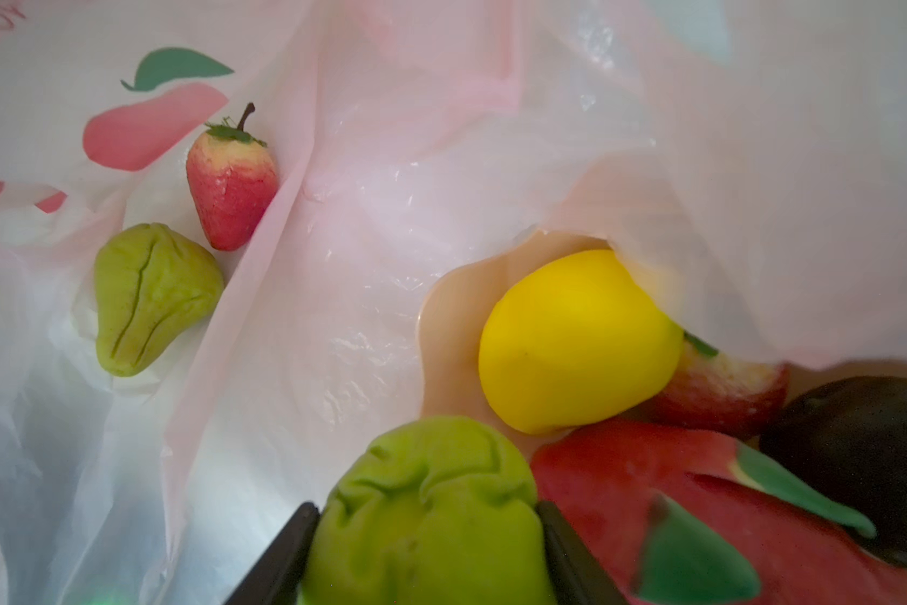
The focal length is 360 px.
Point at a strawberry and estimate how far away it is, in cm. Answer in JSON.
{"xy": [231, 179], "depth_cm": 22.6}
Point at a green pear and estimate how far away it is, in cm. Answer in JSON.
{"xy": [423, 560], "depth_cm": 7.0}
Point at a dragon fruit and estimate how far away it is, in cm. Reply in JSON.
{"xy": [625, 505], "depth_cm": 11.7}
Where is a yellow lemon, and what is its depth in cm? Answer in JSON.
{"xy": [575, 341], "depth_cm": 12.9}
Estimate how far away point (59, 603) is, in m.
0.270
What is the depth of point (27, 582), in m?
0.282
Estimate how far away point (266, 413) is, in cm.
24.6
